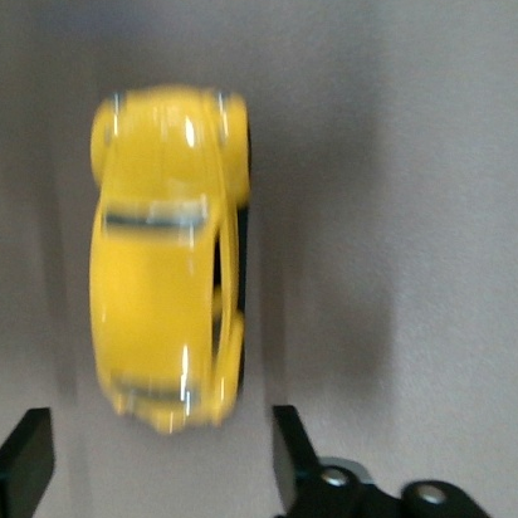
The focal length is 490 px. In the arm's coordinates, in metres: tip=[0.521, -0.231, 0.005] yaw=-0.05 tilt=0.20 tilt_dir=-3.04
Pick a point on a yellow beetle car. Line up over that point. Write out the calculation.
Yellow beetle car: at (171, 148)
Going straight down, the gripper lands at: (168, 411)
Gap right in the picture ~ 0.011 m
Gap up in the picture ~ 0.089 m
Picture right, in the arm's axes = (cos(yaw), sin(yaw)) = (cos(-0.05), sin(-0.05)) = (0.999, -0.050)
Picture up, in the arm's axes = (-sin(yaw), cos(yaw)) = (0.050, 0.999)
Move = gap right * picture right + gap up * picture up = 0.011 * (0.999, -0.050) + 0.089 * (0.050, 0.999) = (0.015, 0.088) m
New position = tip + move = (0.521, -0.231) + (0.015, 0.088) = (0.536, -0.143) m
Length of the move = sqrt(0.015**2 + 0.088**2) = 0.089 m
Lined up to begin with (within 0.02 m)? 0.089 >= 0.02, so no
